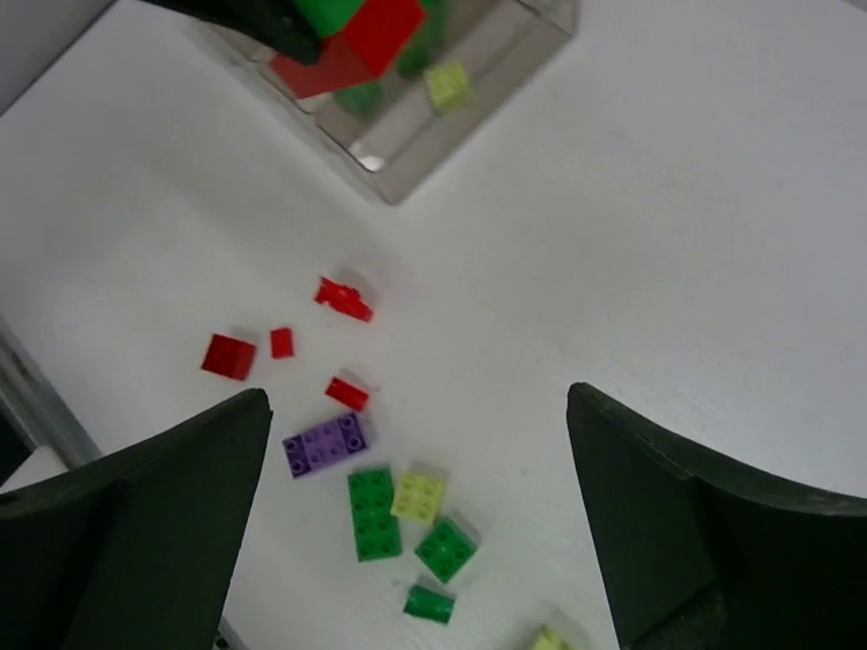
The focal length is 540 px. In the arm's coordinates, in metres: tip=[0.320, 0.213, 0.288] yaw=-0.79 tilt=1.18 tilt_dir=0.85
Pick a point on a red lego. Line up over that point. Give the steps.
Red lego: pixel (359, 53)
Spot straight below the gripper: (490, 459)
Error right in the picture ≈ -0.016 m
Error up in the picture ≈ 0.109 m
Picture right, in the arm's axes = (cos(yaw), sin(yaw)) = (cos(-0.79), sin(-0.79)) = (0.704, -0.710)
Picture up, in the arm's axes = (-sin(yaw), cos(yaw)) = (0.710, 0.704)
Move = error right * picture right + error up * picture up = -0.016 * (0.704, -0.710) + 0.109 * (0.710, 0.704) = (0.066, 0.088) m
Target = tip + move = (0.320, 0.213) + (0.066, 0.088) = (0.386, 0.301) m
Length of the move = sqrt(0.066^2 + 0.088^2) = 0.110 m
Lined up before the move (within 0.02 m)? 0.110 >= 0.02, so no
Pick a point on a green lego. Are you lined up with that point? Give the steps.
Green lego: pixel (371, 488)
Spot straight below the gripper: (490, 459)
Error right in the picture ≈ -0.088 m
Error up in the picture ≈ -0.019 m
Picture right, in the arm's axes = (cos(yaw), sin(yaw)) = (cos(-0.79), sin(-0.79)) = (0.704, -0.710)
Picture up, in the arm's axes = (-sin(yaw), cos(yaw)) = (0.710, 0.704)
Move = error right * picture right + error up * picture up = -0.088 * (0.704, -0.710) + (-0.019) * (0.710, 0.704) = (-0.075, 0.049) m
Target = tip + move = (0.320, 0.213) + (-0.075, 0.049) = (0.245, 0.262) m
Length of the move = sqrt((-0.075)^2 + 0.049^2) = 0.090 m
Lined up (within 0.02 m)? 0.090 >= 0.02, so no
